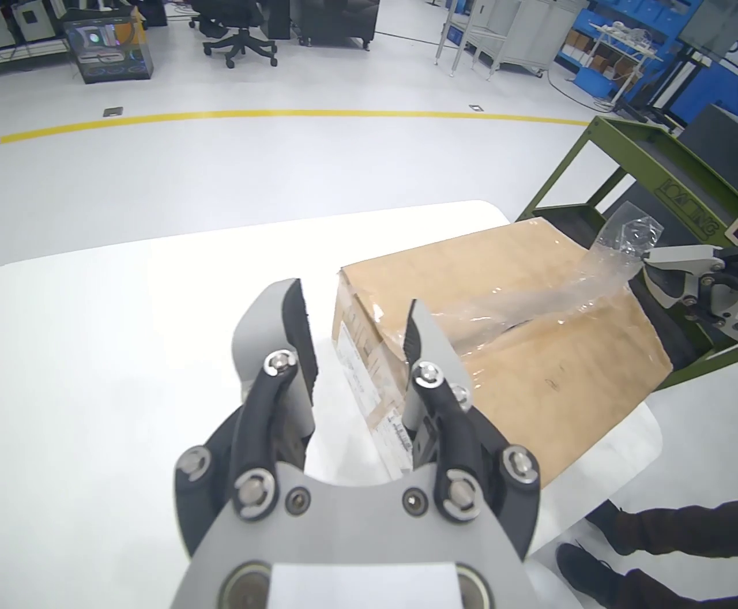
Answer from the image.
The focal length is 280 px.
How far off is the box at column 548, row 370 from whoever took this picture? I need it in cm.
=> roughly 25.0 centimeters
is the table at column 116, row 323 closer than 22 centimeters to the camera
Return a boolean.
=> false
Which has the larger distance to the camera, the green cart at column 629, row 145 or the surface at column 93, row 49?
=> the surface at column 93, row 49
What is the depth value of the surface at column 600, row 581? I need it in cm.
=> roughly 70.2 centimeters
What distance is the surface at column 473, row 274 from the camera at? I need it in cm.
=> roughly 29.6 centimeters
